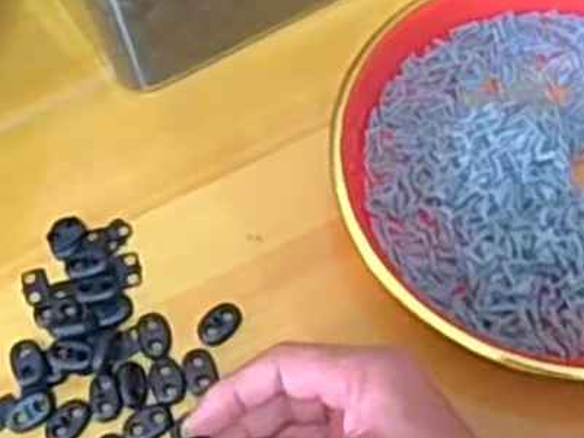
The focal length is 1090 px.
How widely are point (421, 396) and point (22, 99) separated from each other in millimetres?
272

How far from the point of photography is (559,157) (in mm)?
511

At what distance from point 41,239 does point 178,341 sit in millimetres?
86

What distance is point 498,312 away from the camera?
1.589 ft

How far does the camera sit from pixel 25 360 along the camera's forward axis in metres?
0.472

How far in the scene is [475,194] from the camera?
50.7 cm

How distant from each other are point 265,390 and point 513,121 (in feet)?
0.612

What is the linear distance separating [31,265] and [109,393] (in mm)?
75

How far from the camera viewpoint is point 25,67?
56.2 centimetres

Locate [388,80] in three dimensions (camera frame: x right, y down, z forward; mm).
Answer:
(48, -69, 544)

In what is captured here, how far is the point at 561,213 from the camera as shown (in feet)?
1.652

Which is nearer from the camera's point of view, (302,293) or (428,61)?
(302,293)

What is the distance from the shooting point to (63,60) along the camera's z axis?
22.35 inches

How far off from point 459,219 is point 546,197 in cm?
4.2

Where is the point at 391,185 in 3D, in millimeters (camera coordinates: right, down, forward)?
(47, -16, 518)

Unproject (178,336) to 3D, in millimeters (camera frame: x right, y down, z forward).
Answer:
(-51, 53, 488)

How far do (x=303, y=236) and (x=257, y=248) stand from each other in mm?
22

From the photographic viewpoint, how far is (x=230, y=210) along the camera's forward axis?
0.519 metres

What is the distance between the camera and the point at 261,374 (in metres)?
0.425
